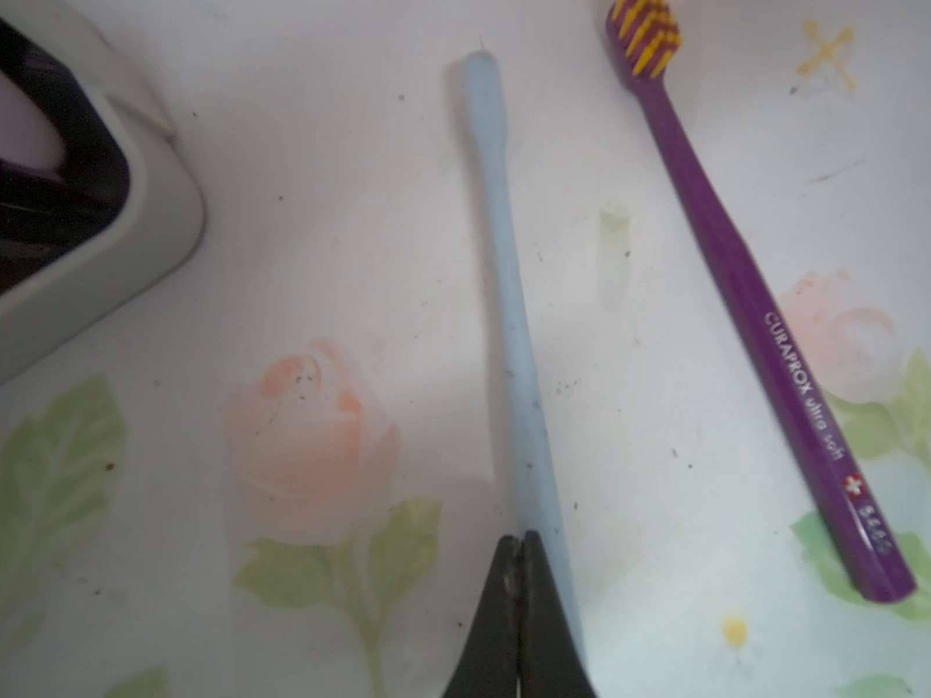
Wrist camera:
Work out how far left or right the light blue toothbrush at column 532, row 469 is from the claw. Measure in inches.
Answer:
0.1 inches right
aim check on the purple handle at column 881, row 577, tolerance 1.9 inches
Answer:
no
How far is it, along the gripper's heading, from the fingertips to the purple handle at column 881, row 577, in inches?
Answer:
0.2 inches
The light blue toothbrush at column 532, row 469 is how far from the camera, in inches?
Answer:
4.3 inches
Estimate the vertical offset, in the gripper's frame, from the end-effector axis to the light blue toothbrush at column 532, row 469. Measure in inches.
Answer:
0.3 inches up
